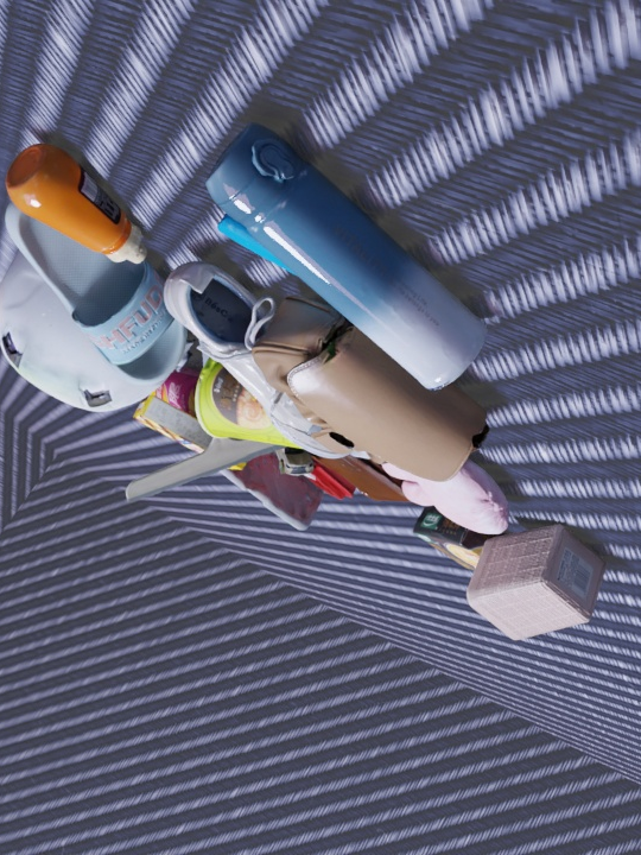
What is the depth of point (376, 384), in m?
0.880
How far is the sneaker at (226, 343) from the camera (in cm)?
101.3
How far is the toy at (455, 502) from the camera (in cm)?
113.7
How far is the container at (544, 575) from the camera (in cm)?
115.0
